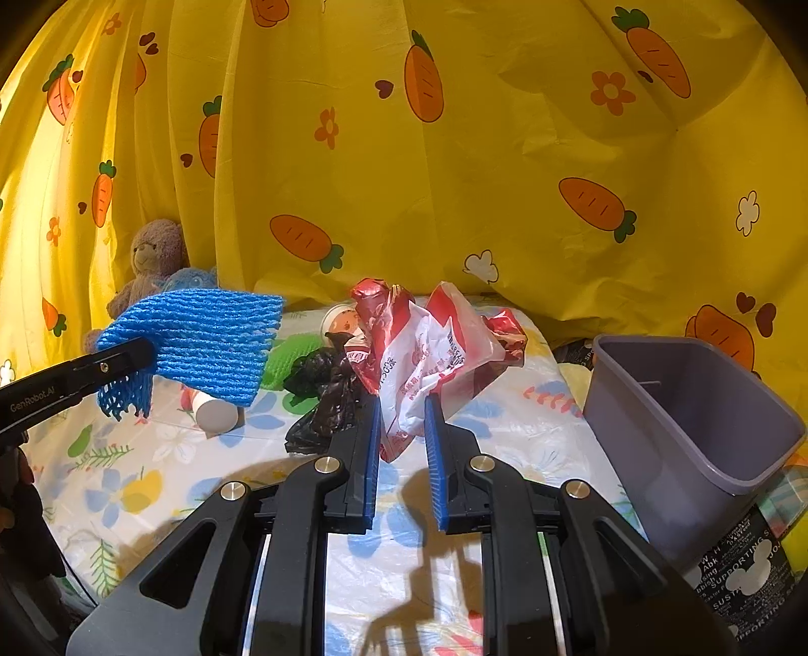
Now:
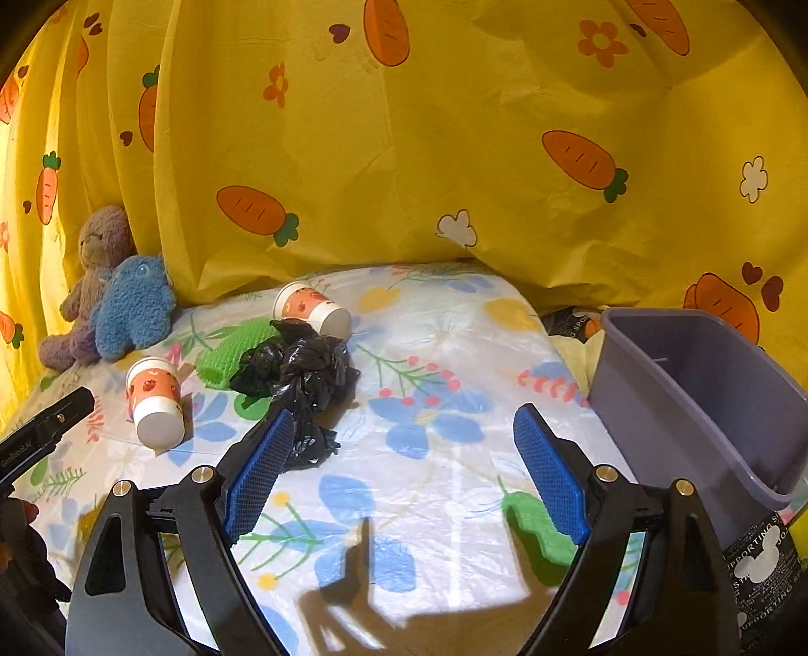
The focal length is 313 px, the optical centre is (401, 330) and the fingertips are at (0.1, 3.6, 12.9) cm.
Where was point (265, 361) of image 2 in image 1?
[316, 366]
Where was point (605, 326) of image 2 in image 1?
[594, 349]
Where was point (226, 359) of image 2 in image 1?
[279, 364]
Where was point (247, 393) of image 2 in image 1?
[296, 393]
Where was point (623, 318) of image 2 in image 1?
[615, 343]
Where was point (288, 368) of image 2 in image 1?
[338, 370]
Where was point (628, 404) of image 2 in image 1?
[612, 413]
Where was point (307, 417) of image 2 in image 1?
[351, 409]
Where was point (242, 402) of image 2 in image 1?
[290, 400]
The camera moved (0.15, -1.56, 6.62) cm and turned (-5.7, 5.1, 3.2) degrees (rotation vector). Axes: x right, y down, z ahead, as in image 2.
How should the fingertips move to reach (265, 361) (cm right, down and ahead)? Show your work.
Match in image 1: (316, 366)
Lens distortion: too large to triangulate
Depth ≈ 27.1 cm
Right of the camera ≈ -12.7 cm
Down from the camera ≈ 2.9 cm
From the fingertips = (right, down, depth) - fingertips = (-12.7, 2.9, 27.1) - (0.1, 3.6, 12.9) = (-12.8, -0.7, 14.2) cm
Would the fingertips close on that exact spot? no
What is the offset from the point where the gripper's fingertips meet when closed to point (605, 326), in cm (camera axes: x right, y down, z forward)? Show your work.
Match in image 1: (594, 349)
Lens distortion: noticeable, but triangulation still works here
Without the rotation = (594, 349) rotated by (5.7, -5.1, -3.2) degrees = (557, 308)
Disparity in x = 557 - 605 = -48 px
Pixels from centre = 557 - 401 = 156 px
Depth = (focal length * move right - pixels from centre * move ahead) / disparity = (313 * 0.15 - 156 * 6.62) / (-48) = (46.95 - 1032.72) / (-48) = -985.77 / (-48) = 20.5 cm
Right of the camera ≈ 15.8 cm
Down from the camera ≈ -0.3 cm
From the fingertips = (right, down, depth) - fingertips = (15.8, -0.3, 20.5) - (0.1, 3.6, 12.9) = (15.7, -3.9, 7.6) cm
Would the fingertips close on that exact spot? no
